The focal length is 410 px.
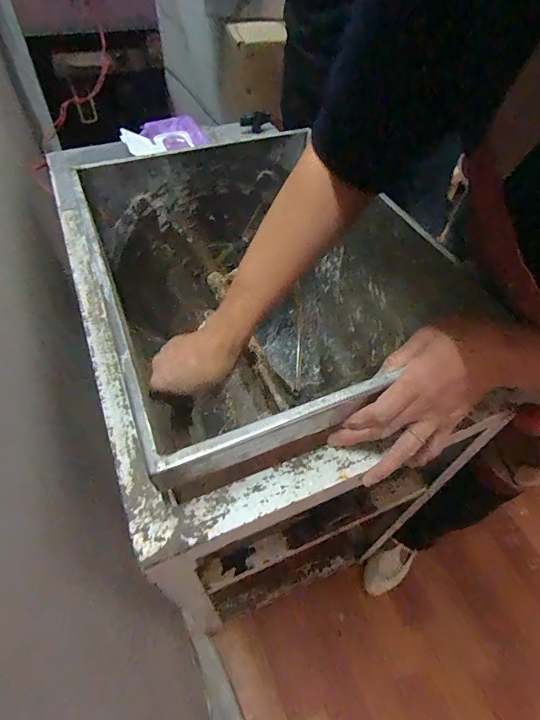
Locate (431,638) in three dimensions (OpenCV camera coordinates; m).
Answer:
(0.416, 0.715, 1.042)

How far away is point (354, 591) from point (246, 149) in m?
1.066

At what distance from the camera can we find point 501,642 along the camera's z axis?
1027mm

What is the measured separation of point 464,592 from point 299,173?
46.94 inches

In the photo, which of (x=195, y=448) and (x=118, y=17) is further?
(x=118, y=17)

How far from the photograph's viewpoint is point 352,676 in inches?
37.99

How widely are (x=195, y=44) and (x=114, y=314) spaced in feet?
3.636

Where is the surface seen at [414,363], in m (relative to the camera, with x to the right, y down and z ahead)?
(0.123, 0.003, 0.345)

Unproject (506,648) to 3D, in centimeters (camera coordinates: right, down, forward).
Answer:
(59.4, 72.3, 101.6)

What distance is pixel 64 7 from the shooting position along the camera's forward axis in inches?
33.62

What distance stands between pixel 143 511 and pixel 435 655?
1.053 metres

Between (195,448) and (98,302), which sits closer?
(195,448)

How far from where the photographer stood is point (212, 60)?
118.7 cm

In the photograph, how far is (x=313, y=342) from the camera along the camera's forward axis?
820 mm

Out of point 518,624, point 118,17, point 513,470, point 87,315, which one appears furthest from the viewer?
point 518,624

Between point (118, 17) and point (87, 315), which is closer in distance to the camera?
point (87, 315)

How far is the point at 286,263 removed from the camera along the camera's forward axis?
394mm

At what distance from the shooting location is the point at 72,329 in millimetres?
902

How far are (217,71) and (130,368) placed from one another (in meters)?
1.237

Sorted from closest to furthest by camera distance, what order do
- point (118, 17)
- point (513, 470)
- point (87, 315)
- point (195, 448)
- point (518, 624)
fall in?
point (195, 448) → point (87, 315) → point (513, 470) → point (118, 17) → point (518, 624)

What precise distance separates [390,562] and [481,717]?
0.371m

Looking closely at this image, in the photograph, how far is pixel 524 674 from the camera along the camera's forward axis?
0.978 meters

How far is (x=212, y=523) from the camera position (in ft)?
1.103
